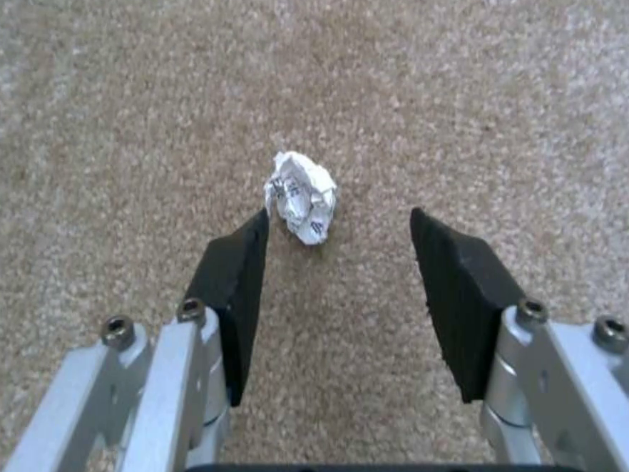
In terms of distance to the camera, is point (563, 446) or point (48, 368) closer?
point (563, 446)

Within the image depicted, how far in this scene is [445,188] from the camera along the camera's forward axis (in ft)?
0.53

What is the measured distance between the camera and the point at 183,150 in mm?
159

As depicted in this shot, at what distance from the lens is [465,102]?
0.565ft

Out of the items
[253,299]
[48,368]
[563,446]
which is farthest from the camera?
[48,368]

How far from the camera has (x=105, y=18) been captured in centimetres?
17.1

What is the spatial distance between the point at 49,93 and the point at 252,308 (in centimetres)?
13.7

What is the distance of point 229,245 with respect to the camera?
102 millimetres

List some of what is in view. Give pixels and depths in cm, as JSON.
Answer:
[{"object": "crumpled white paper ball", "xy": [302, 195], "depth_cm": 14.8}]

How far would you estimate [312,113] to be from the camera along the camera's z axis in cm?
16.7

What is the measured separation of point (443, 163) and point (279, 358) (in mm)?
101

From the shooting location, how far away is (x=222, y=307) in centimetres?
8.2

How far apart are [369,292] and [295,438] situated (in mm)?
54

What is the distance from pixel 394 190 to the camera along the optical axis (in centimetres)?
16.1

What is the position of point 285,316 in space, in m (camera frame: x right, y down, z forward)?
(-0.012, 0.025, 0.146)

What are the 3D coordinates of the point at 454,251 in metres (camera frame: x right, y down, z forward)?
(0.039, 0.003, 0.099)

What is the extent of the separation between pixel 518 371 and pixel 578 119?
14.4 centimetres

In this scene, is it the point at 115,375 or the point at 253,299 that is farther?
the point at 253,299
